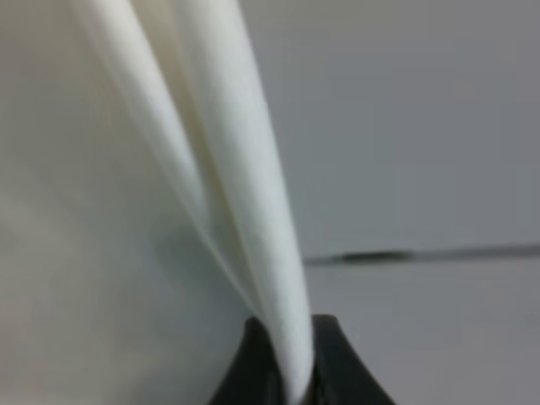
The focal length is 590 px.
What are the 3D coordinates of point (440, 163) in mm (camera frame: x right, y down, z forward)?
(64, -15, 223)

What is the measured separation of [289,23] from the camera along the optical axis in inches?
8.03

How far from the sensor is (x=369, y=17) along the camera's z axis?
0.201 metres

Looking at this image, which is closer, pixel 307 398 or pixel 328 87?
pixel 307 398

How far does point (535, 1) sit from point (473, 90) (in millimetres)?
33

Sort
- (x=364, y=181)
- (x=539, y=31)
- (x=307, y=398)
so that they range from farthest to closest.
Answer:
(x=364, y=181) > (x=539, y=31) > (x=307, y=398)

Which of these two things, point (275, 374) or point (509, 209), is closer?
point (275, 374)

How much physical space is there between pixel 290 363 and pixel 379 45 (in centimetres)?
13.9

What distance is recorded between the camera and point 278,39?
0.206 meters

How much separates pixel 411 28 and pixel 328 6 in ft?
0.094

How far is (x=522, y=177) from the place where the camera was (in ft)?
0.723

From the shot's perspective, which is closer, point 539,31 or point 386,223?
point 539,31

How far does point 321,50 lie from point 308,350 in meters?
0.134

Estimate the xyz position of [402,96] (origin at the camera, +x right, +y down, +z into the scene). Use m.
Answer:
(0.047, -0.038, 0.212)

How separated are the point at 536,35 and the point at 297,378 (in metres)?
0.156

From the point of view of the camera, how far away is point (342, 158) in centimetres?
22.9

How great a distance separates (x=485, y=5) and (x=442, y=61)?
21mm

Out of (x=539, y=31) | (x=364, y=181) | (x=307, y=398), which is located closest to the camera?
(x=307, y=398)

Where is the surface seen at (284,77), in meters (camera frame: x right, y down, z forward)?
(0.005, -0.045, 0.213)

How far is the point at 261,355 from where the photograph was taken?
9.7 centimetres

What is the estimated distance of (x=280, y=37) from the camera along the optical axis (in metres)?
0.206

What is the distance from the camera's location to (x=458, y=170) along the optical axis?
0.732 feet

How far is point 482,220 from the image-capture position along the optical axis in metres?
0.232
